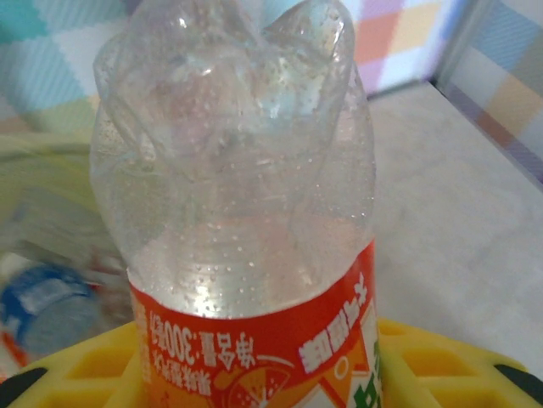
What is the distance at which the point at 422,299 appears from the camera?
0.469 m

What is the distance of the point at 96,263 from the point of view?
1.123 ft

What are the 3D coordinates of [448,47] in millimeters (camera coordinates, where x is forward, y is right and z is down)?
(687, 379, -329)

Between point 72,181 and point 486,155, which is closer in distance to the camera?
point 72,181

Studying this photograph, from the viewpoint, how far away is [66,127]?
0.474 m

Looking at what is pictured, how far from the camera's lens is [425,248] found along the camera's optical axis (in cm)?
51.2

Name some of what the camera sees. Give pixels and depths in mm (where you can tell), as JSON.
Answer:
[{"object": "yellow bag", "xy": [34, 166], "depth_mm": 258}, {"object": "orange-labelled bottle", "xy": [247, 196]}]

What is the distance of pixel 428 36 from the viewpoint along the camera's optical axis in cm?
64.8

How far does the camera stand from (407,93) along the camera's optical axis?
0.702m

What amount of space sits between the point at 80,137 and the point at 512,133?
75.5 cm

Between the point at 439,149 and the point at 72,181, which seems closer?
the point at 72,181

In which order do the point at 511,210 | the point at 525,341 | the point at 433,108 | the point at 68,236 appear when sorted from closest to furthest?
the point at 68,236 < the point at 525,341 < the point at 511,210 < the point at 433,108

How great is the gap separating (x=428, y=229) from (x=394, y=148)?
172mm

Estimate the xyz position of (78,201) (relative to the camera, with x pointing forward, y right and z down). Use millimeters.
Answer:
(295, -168, -3)

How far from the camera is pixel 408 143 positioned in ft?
2.057

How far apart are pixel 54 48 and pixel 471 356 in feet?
1.594

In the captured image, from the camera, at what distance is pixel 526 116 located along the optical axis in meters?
0.620

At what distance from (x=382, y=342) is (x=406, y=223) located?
505 millimetres
